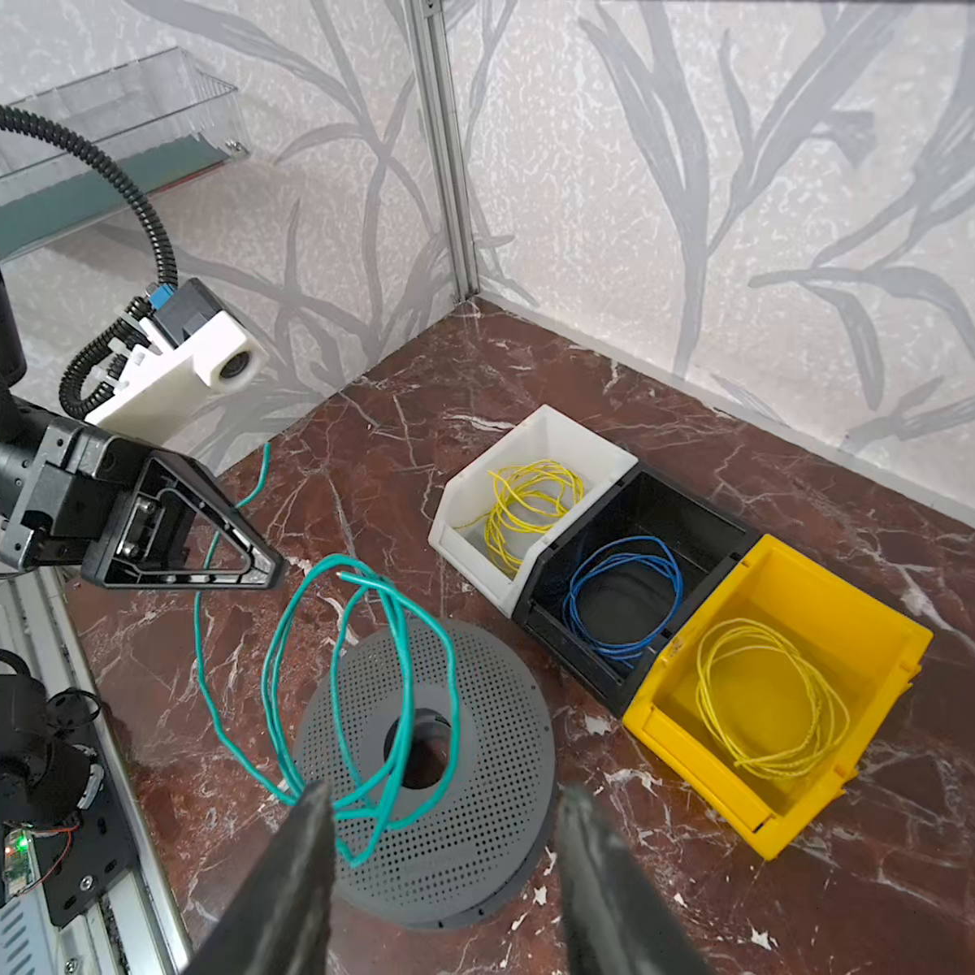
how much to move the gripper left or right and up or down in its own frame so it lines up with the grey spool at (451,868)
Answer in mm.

Move 11 millimeters to the right and 281 millimeters down.

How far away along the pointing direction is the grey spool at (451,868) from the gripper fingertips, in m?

The grey spool at (451,868): 0.156 meters.

